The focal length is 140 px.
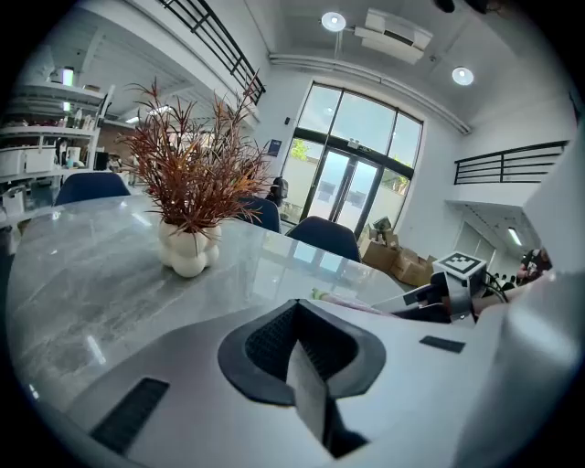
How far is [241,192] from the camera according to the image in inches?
7.18

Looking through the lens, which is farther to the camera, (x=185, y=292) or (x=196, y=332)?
(x=185, y=292)

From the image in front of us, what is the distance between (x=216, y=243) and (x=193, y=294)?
0.097 m

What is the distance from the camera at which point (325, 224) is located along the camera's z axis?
773mm

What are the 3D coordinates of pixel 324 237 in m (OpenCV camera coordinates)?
(0.158, 0.022, 0.729)

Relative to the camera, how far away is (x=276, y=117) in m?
3.080

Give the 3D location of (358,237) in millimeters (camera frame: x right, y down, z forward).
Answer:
(1829, 117, 3728)

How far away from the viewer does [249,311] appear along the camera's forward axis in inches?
7.05

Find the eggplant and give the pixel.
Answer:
(349, 301)

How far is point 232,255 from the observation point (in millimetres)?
302

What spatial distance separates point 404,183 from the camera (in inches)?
126.51

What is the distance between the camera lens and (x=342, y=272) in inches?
15.69

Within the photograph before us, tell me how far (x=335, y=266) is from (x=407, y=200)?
418.0 centimetres

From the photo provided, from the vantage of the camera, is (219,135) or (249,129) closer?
(219,135)

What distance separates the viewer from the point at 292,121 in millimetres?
3064

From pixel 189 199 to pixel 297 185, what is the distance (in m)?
3.725

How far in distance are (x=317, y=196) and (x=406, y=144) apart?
10.259 feet
